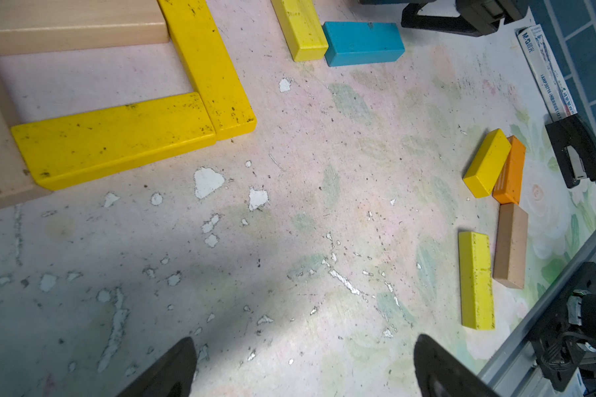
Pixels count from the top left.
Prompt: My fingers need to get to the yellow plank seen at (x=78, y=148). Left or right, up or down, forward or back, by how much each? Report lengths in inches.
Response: Left: 5 inches, up: 3 inches, forward: 2 inches

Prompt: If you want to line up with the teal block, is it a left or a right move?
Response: Right

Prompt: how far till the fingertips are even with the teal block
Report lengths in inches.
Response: 7 inches

